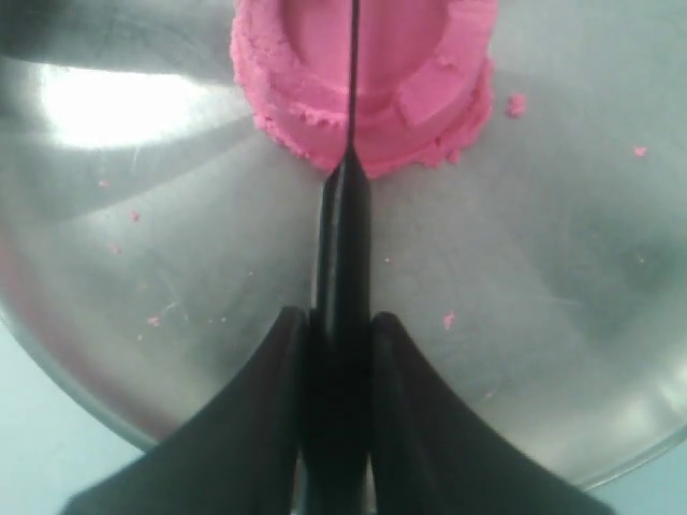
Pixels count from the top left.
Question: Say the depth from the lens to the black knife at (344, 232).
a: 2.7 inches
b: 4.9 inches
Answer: b

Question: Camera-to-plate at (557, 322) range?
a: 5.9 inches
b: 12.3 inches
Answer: a

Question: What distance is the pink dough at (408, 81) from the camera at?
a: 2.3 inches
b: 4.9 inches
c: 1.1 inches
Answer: b

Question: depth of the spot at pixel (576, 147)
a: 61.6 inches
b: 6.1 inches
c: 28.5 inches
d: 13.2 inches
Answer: b

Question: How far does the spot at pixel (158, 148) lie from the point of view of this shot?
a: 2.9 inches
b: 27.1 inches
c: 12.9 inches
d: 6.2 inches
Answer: d

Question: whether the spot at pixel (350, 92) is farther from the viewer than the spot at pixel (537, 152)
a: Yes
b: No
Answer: b

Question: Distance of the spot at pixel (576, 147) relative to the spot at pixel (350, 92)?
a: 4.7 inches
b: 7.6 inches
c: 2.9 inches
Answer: c

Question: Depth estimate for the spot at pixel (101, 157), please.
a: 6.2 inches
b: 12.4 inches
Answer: a

